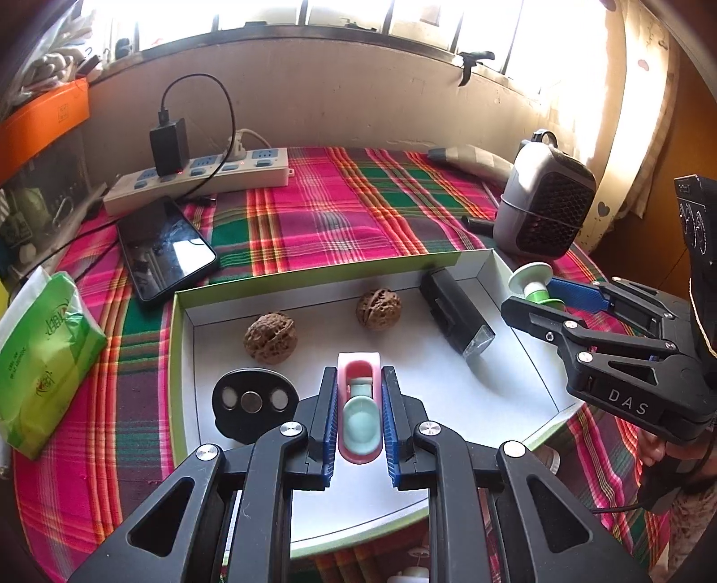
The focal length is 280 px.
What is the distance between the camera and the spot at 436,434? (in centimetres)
7.3
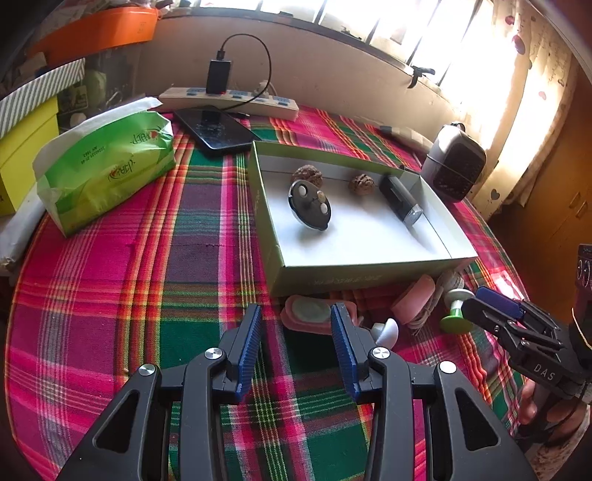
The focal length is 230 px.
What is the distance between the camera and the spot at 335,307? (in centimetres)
11.3
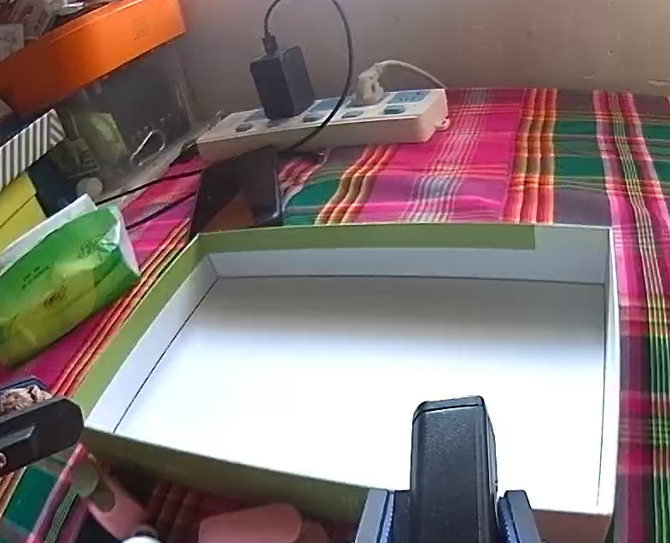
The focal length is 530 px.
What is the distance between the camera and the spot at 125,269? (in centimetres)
36.8
